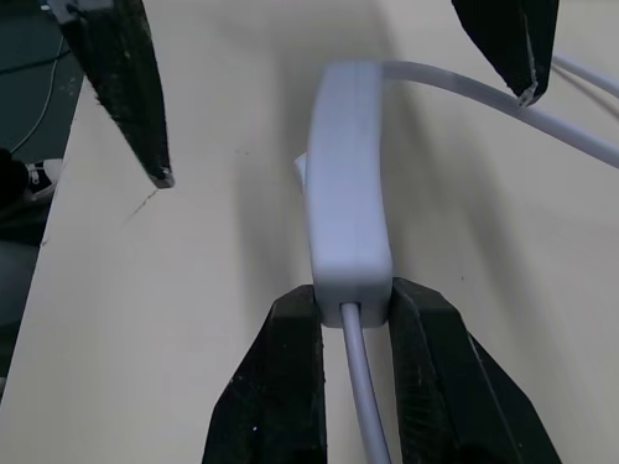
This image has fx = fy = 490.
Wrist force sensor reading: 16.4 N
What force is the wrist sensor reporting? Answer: The wrist sensor is reporting a force of 16.4 N.
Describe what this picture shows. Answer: Black gripper fingers are around a smooth, white, elongated block with a cord coming out of it, above a pale tabletop.
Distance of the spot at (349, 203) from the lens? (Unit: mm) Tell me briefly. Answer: Its depth is about 92 millimeters.
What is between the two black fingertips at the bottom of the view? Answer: One end of a white block
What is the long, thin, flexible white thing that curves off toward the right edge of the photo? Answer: It is a white cable.
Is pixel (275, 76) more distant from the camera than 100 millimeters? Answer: yes
